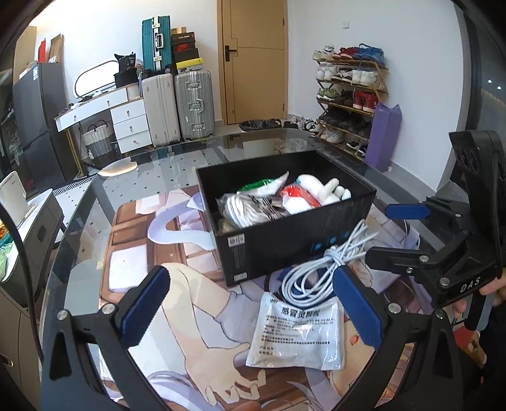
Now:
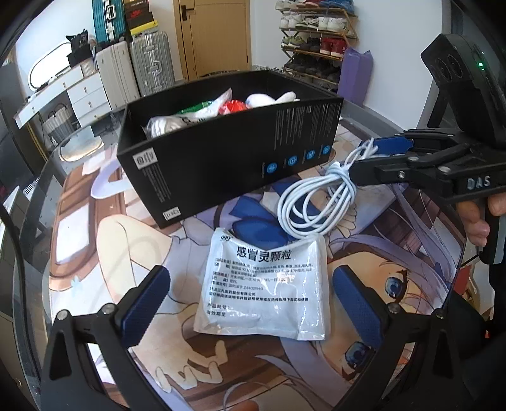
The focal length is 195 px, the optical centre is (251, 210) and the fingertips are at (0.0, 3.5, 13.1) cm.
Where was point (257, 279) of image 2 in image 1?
[295, 329]
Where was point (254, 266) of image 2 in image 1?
[293, 320]
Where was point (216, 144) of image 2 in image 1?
[286, 232]
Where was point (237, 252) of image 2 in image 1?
[282, 311]
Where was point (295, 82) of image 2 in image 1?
[338, 168]
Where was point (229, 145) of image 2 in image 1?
[294, 233]
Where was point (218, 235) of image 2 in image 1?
[268, 297]
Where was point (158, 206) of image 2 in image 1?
[232, 271]
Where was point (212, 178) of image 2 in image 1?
[275, 254]
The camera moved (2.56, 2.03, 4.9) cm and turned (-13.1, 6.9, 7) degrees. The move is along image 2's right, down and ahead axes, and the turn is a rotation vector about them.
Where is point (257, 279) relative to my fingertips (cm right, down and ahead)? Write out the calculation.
Match in image 1: (295, 329)
Lens distortion: too large to triangulate
Depth ≈ 11.3 cm
Right of the camera ≈ 0.4 cm
Down from the camera ≈ 4.2 cm
Offset = (right, down, depth) − fingertips = (0.4, 4.2, 11.3) − (0.0, 3.5, 13.1) = (0.4, 0.7, -1.8) cm
Would the fingertips close on that exact spot? yes
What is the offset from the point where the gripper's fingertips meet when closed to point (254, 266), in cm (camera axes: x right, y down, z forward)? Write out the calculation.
Match in image 1: (293, 320)
Lens distortion: too large to triangulate
Depth ≈ 11.7 cm
Right of the camera ≈ 0.1 cm
Down from the camera ≈ 3.5 cm
Offset = (right, down, depth) − fingertips = (0.1, 3.5, 11.7) − (0.0, 3.5, 13.1) = (0.1, 0.0, -1.4) cm
Would the fingertips close on that exact spot? yes
